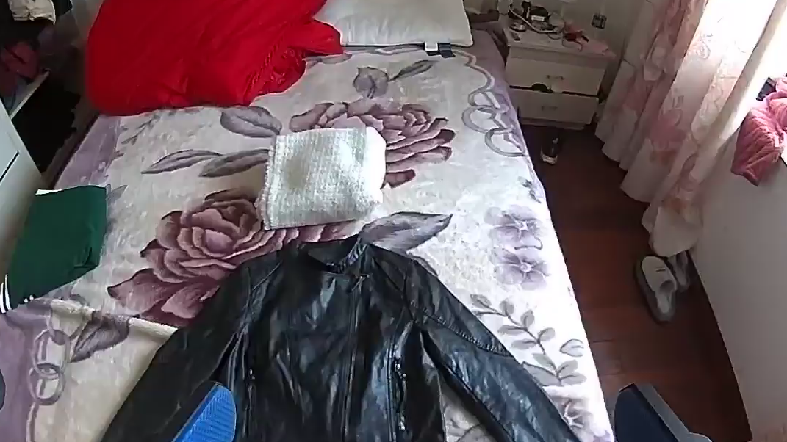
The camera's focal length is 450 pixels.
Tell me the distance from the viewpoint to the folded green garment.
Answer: 78.1 cm.
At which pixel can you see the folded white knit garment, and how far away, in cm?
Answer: (326, 179), 85.5 cm
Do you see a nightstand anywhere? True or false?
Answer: True.
